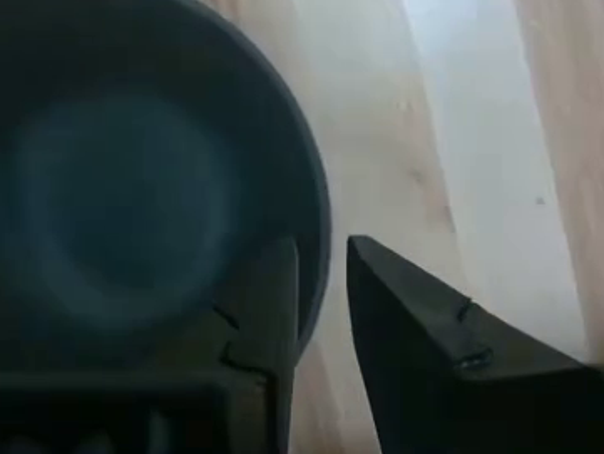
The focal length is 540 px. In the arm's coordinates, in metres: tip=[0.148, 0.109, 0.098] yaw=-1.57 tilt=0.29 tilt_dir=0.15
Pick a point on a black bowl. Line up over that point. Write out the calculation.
Black bowl: pixel (49, 176)
Where the gripper would land: (311, 211)
Error right in the image ≈ -0.098 m
Error up in the image ≈ 0.006 m
Image right, in the arm's axes = (cos(yaw), sin(yaw)) = (cos(-1.57), sin(-1.57)) = (0.001, -1.000)
Image up, in the arm's axes = (-sin(yaw), cos(yaw)) = (1.000, 0.001)
Move = error right × image right + error up × image up = -0.098 × (0.001, -1.000) + 0.006 × (1.000, 0.001) = (0.006, 0.098) m
Goal = tip + move = (0.148, 0.109) + (0.006, 0.098) = (0.154, 0.207) m
Distance to move = √(0.006² + 0.098²) = 0.098 m
Lined up already (within 0.02 m)? 0.098 ≥ 0.02, so no
